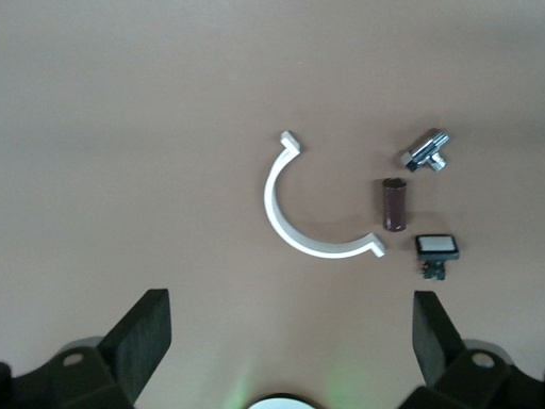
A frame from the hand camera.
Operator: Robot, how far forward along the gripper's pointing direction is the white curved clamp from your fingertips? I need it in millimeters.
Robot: around 353 millimeters
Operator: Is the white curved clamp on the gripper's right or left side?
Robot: right
